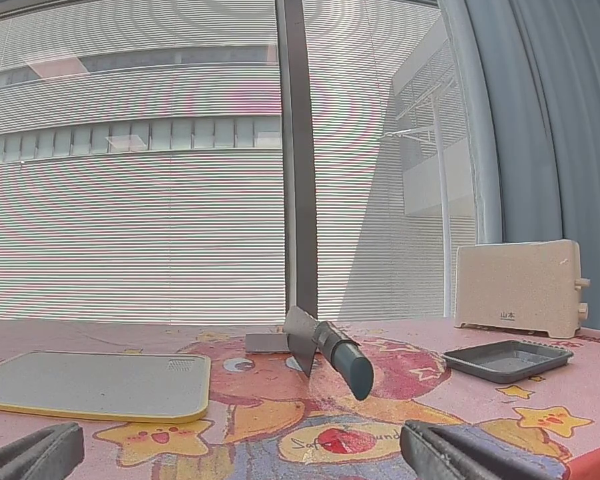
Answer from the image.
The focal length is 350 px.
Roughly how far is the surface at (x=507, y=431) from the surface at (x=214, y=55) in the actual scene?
approximately 111.0 cm
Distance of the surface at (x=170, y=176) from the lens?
approximately 89.2 cm
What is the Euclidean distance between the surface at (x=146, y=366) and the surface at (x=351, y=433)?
approximately 20.8 cm
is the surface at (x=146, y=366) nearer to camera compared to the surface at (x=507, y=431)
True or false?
false
